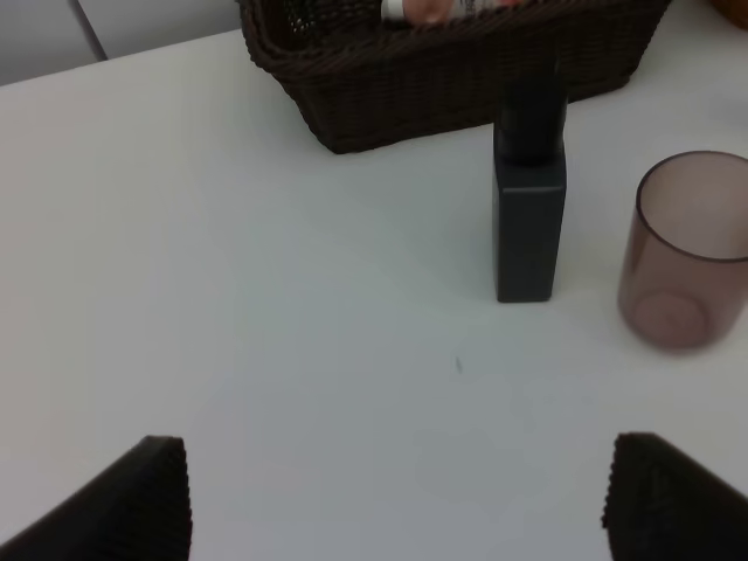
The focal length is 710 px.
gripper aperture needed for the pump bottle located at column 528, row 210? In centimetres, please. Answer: 3.4cm
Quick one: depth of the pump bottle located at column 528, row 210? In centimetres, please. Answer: 36.2cm
